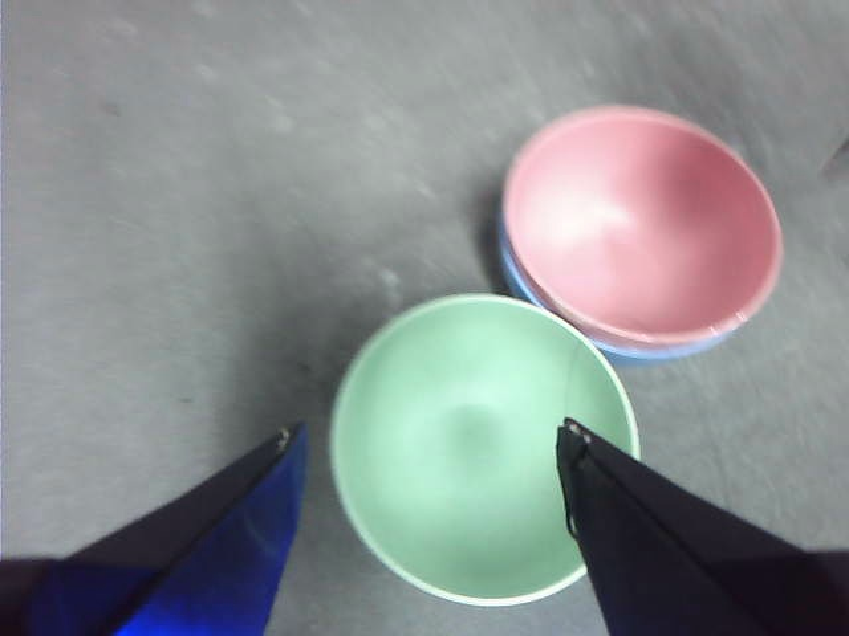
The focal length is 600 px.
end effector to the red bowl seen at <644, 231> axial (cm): 30.1
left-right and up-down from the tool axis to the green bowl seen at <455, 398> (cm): right by 1.3 and down by 10.3
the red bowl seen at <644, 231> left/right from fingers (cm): right by 14.6
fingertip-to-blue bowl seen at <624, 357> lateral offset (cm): right by 10.5
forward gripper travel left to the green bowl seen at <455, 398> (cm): 21.5
